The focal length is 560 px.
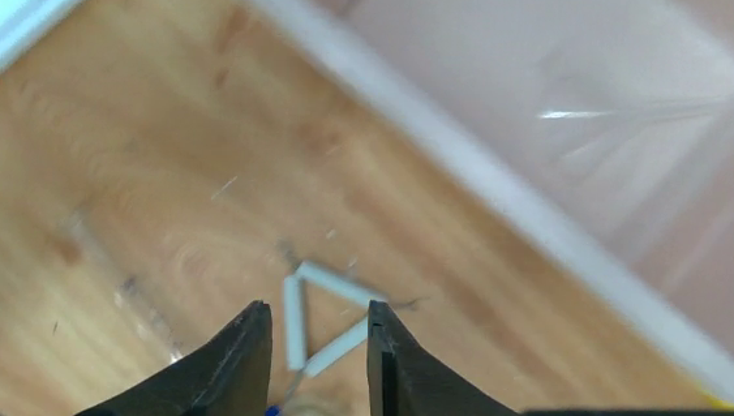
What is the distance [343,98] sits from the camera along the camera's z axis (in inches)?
13.63

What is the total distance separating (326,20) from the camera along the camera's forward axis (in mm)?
199

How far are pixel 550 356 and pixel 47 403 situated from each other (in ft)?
1.022

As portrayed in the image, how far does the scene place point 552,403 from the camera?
340mm

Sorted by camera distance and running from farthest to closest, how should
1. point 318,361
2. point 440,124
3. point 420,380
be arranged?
1. point 318,361
2. point 440,124
3. point 420,380

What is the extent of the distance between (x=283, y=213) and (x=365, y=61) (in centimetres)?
16.1

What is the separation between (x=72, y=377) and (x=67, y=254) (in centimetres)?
7.6

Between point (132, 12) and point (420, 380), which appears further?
point (132, 12)

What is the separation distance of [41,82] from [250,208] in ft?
0.499

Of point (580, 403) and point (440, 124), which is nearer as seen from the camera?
point (440, 124)

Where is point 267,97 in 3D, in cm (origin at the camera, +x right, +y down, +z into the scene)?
(-6.1, -6.7, 34.5)

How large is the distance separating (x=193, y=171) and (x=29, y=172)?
0.103m

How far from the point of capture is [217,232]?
13.36 inches

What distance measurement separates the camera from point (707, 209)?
1.051 ft

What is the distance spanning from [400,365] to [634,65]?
0.317 meters

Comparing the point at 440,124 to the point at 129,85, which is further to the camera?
the point at 129,85

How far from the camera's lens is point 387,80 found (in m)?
0.198

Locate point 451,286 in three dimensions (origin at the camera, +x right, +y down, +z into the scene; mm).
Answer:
(51, 48, 342)

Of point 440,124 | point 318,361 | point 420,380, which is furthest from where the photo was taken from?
point 318,361

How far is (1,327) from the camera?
33.2 cm

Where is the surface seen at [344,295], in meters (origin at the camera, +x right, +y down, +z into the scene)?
(-0.014, 0.053, 0.334)

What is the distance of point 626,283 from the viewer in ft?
0.637

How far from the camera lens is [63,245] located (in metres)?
0.336
